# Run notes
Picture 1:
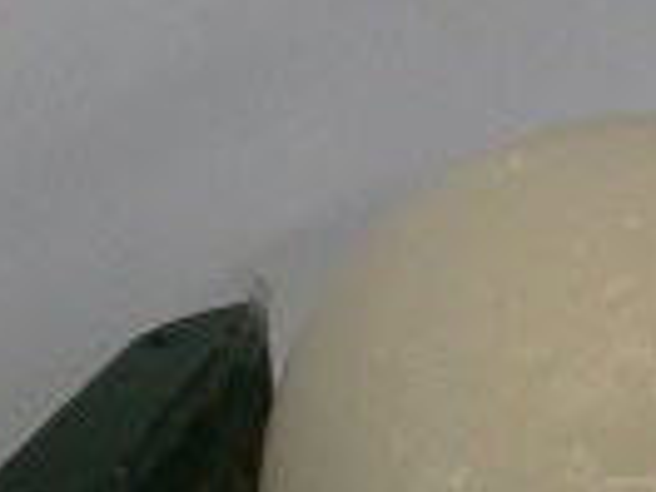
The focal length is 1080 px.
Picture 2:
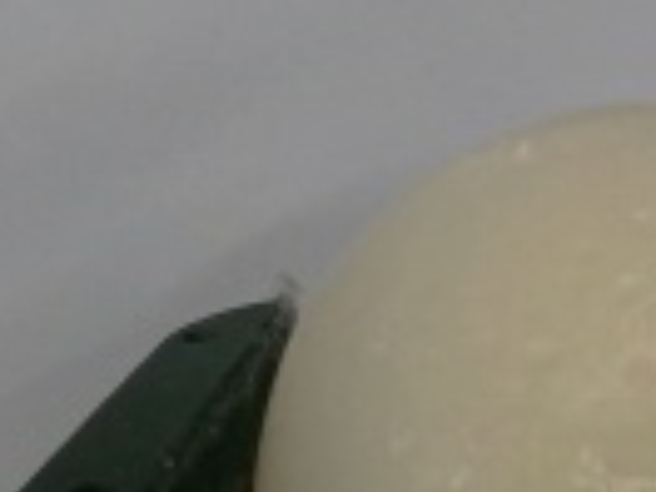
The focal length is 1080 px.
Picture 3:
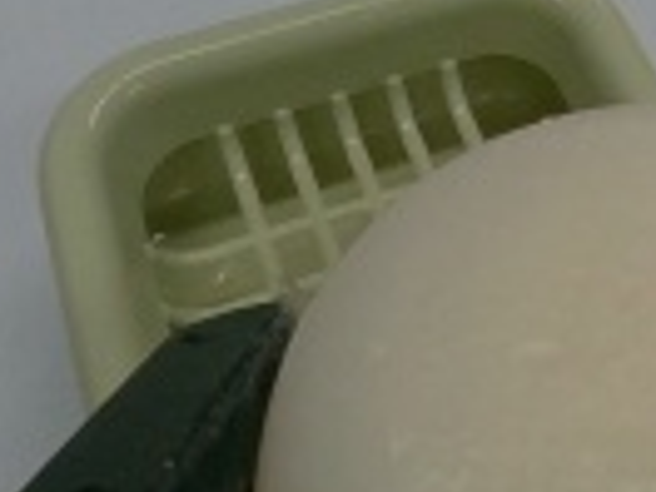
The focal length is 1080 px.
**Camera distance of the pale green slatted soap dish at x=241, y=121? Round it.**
That's 7 inches.

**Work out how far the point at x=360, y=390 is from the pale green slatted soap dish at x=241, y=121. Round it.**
Close to 4 inches.

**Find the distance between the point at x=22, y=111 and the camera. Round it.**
Estimated at 8 inches.

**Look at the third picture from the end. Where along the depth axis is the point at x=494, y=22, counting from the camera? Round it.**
That's 6 inches.

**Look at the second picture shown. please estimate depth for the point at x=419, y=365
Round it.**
It's roughly 3 inches from the lens.

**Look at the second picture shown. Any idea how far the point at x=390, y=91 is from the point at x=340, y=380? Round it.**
They're about 3 inches apart.

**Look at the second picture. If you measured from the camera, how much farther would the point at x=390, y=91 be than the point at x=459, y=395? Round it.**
Around 3 inches, I think.

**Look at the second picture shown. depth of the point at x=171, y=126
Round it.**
6 inches, roughly.

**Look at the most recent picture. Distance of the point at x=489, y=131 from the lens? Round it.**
It's 7 inches away.

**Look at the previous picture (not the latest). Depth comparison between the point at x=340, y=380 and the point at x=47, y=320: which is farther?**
The point at x=47, y=320, it's more distant.

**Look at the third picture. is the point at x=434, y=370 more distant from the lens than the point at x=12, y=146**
no

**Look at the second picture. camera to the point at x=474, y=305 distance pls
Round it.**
The depth is 3 inches.

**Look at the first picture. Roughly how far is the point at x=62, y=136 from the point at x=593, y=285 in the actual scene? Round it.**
Just about 3 inches.

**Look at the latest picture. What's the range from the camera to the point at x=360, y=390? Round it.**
3 inches.

